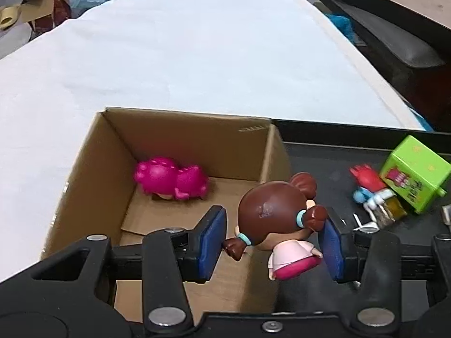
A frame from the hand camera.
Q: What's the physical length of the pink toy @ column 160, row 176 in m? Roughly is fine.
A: Somewhere around 0.06 meters.
